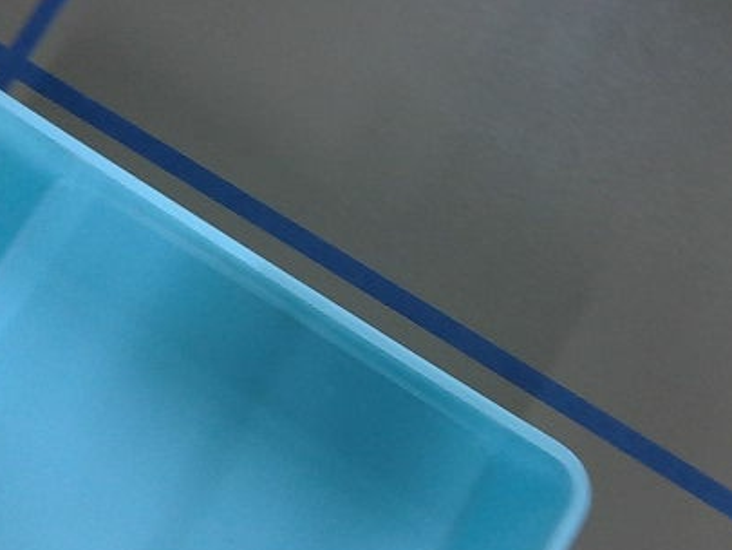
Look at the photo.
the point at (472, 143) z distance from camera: 0.372 m
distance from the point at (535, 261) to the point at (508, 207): 0.027 m
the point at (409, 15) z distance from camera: 0.378 m
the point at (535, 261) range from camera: 0.367 m
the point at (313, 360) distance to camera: 0.356 m
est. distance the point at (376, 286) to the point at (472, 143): 0.077 m
